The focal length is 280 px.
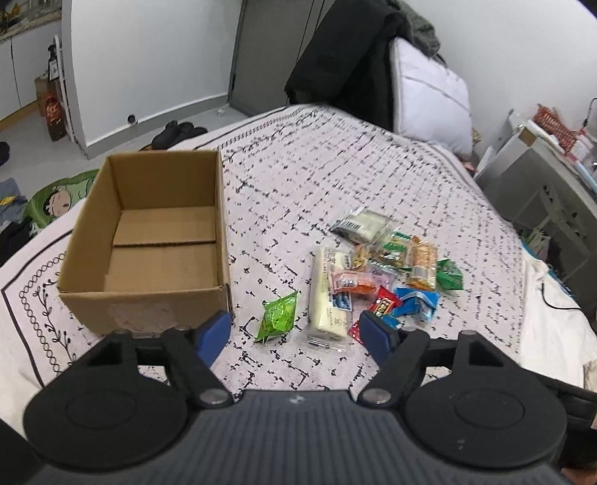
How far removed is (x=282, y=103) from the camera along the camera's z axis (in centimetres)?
132.5

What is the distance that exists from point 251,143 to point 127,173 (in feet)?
0.807

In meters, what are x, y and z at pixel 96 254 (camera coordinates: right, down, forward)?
(-0.223, 0.006, 0.254)

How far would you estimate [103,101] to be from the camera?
0.902m

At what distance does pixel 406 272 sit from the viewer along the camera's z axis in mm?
370

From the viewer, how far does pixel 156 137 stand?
1109 mm

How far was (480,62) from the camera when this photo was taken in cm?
65.0

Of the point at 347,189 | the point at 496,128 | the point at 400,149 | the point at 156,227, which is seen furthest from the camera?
the point at 496,128

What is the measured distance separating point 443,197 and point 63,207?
128.2cm

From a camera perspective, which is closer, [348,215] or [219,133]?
[348,215]

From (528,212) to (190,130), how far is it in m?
1.488

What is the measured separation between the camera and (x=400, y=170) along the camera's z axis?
543 mm

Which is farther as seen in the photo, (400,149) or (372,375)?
(400,149)

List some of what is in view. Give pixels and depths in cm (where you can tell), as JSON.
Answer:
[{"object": "patterned bed cover", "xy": [299, 179], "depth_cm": 45.2}, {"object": "small green packet", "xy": [278, 315], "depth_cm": 27.1}, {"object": "long white packet", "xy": [330, 295], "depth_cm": 30.0}, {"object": "grey bedside cabinet", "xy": [541, 179]}, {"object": "dark garment", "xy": [343, 60], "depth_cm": 54.1}, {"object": "white pillow", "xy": [429, 97], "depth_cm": 58.0}]

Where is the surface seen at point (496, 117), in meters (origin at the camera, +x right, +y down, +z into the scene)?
(0.723, -0.472, 0.724)

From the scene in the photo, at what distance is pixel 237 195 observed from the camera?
1.344ft

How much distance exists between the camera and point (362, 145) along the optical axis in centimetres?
56.5

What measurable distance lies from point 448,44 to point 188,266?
108.7 centimetres
